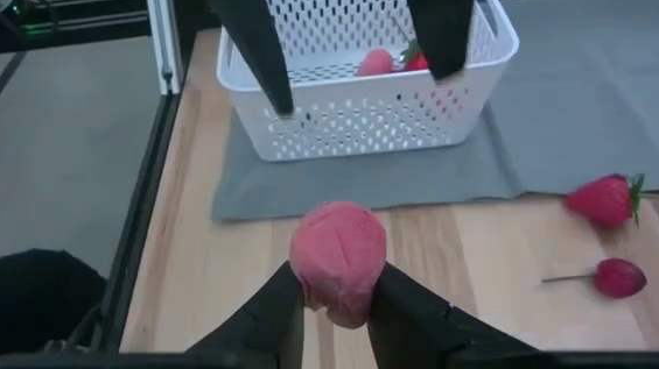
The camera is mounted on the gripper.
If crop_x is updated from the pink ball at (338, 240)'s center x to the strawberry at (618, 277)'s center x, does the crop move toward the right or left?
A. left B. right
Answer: B
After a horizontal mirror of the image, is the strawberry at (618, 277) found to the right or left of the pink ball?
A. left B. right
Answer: A
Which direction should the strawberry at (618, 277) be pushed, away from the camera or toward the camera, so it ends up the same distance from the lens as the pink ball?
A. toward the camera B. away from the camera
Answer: A
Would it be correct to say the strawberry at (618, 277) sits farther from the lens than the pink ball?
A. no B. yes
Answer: B
